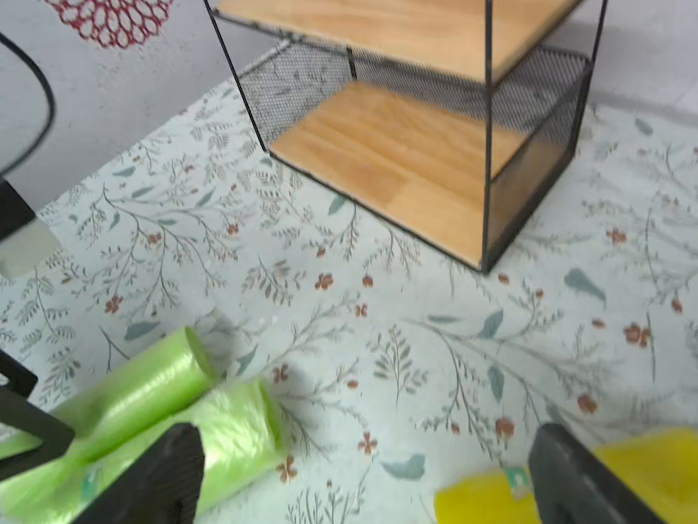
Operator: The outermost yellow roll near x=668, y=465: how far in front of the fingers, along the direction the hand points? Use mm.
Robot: 63 millimeters
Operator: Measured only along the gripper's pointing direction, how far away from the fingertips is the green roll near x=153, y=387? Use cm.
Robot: 13.7 centimeters
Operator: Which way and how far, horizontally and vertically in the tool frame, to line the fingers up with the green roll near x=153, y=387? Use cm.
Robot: Left by 14.7 centimeters; down by 13.4 centimeters
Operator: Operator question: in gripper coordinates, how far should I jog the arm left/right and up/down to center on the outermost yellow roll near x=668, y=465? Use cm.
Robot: Right by 14.4 centimeters; down by 9.9 centimeters
